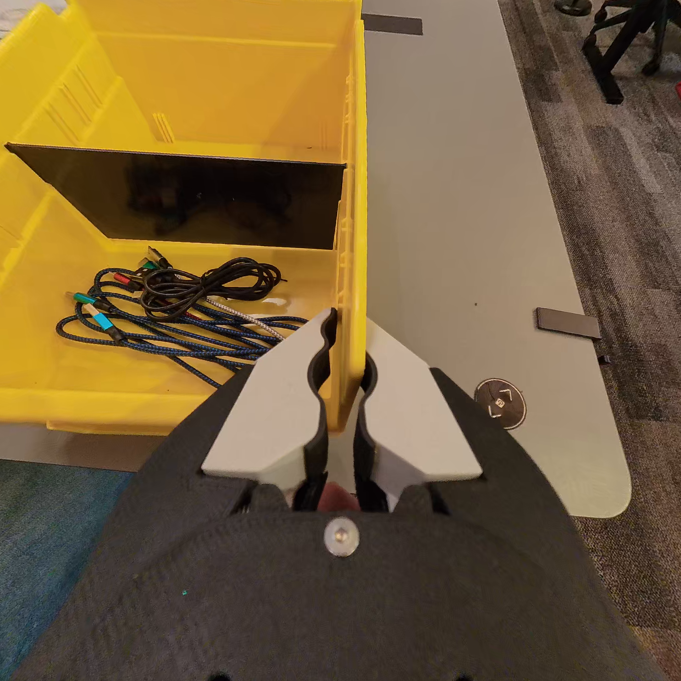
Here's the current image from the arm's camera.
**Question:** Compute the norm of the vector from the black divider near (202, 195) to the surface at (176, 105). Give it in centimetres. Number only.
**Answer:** 14.4

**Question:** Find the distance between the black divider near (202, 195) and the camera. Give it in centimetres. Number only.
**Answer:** 18.9

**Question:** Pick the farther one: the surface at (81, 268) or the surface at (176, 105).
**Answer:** surface at (176, 105)

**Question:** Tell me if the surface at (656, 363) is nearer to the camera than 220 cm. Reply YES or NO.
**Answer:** YES

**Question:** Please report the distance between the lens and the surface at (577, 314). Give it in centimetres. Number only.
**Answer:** 22.1

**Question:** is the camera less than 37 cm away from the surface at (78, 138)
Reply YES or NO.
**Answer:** YES

